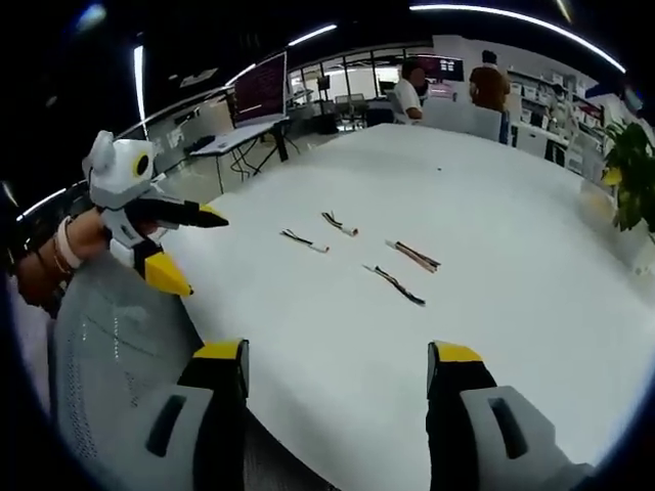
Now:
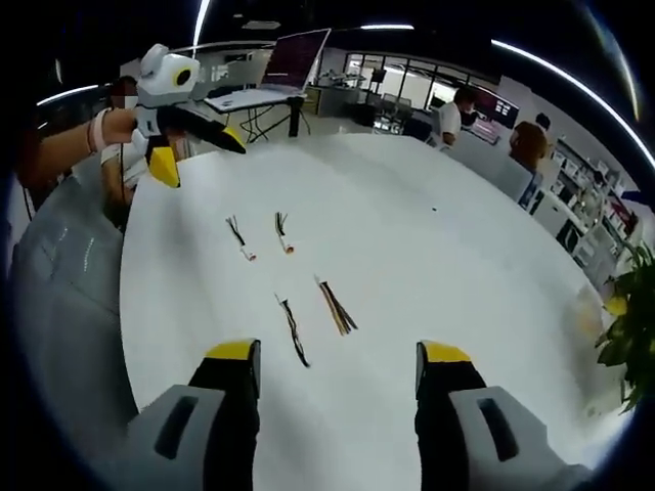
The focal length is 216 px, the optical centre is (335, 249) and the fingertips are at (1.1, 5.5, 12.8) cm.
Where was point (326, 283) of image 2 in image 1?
[399, 242]
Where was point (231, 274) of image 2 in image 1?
[316, 268]
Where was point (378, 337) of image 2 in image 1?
[459, 265]
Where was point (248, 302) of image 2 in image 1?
[346, 281]
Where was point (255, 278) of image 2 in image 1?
[339, 263]
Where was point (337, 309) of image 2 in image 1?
[419, 256]
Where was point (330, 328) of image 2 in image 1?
[421, 272]
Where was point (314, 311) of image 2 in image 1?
[403, 264]
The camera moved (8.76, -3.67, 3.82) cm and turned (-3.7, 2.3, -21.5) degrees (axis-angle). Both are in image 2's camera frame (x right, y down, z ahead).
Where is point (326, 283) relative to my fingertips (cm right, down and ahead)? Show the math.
Match in image 1: (399, 242)
Lens distortion: small
Corrected for the turn = (399, 242) rotated by (3.7, -2.3, 21.5) degrees = (391, 251)
Parallax in x = 391 - 326 = 65 px
Pixels from centre = 391 - 335 = 56 px
Depth = (focal length · move right - pixels from centre · move ahead) / parallax = (216 · 8.76 - 56 · 3.82) / 65 = (1892.16 - 213.92) / 65 = 1678.24 / 65 = 25.8 cm
Right of the camera = (x - centre x) · depth / focal length = (326 - 335) · 25.8 / 216 = -1.1 cm
Down from the camera = (y - centre y) · depth / focal length = (283 - 249) · 25.8 / 216 = 4.1 cm
From the fingertips = (right, down, depth) - fingertips = (-1.1, 4.1, 25.8) - (1.1, 5.5, 12.8) = (-2.2, -1.4, 13.0) cm
Between the fingers? no
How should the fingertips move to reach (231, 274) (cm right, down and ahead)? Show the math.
Match in image 1: (316, 268)
Lens distortion: too large to triangulate
Depth by eye ≈ 24.2 cm
Right of the camera ≈ -12.6 cm
Down from the camera ≈ 3.1 cm
From the fingertips = (right, down, depth) - fingertips = (-12.6, 3.1, 24.2) - (1.1, 5.5, 12.8) = (-13.7, -2.4, 11.4) cm
Between the fingers? no
